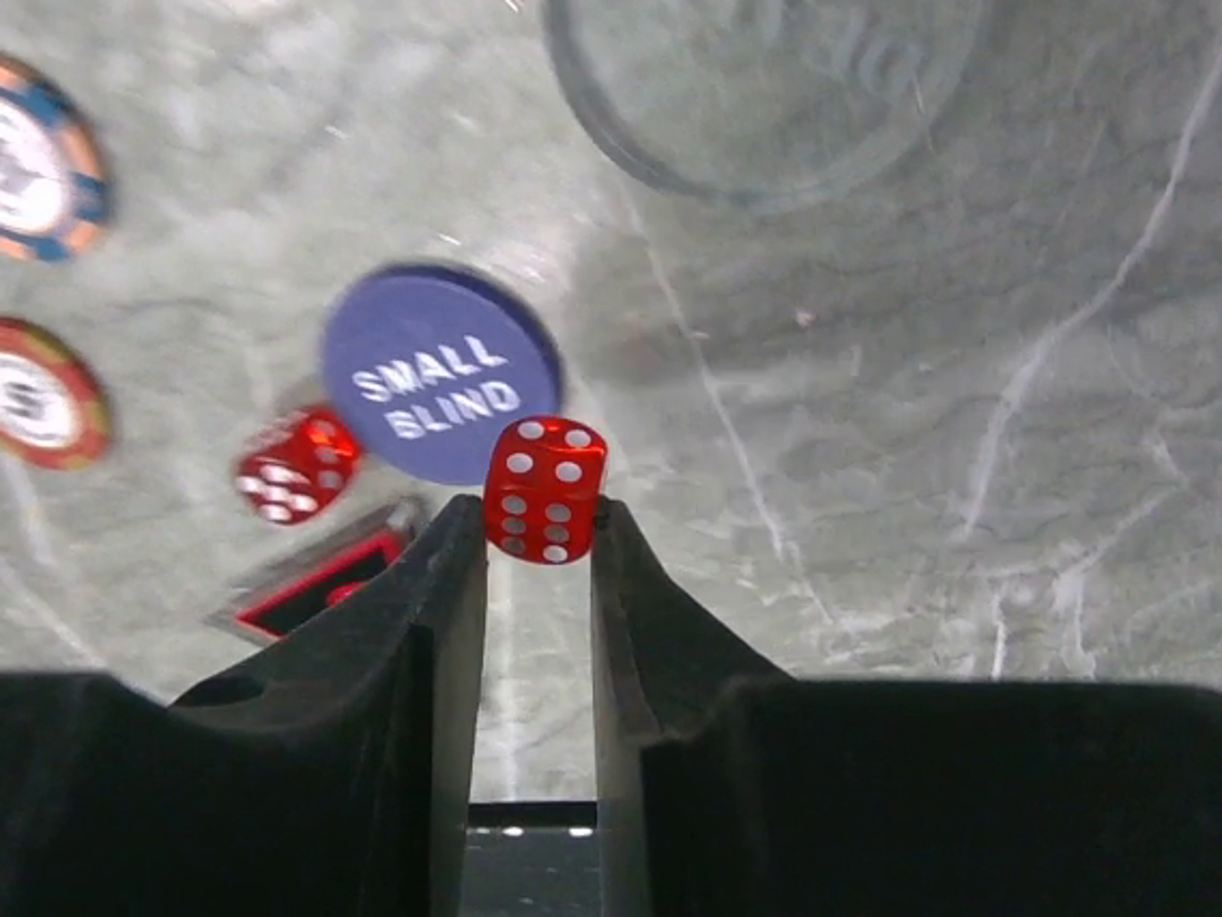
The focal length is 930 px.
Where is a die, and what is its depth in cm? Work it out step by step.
Pixel: (548, 460)
Edges: (528, 561), (558, 416)
Span in the image = √((558 − 528)² + (561 − 416)²) = 148 px
Physical span ≈ 2.3 cm
Depth = focal length × physical span ÷ span in the image = 930 × 2.3 ÷ 148 = 14.5 cm
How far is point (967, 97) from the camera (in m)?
0.131
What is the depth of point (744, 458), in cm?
17.4
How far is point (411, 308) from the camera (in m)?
0.170
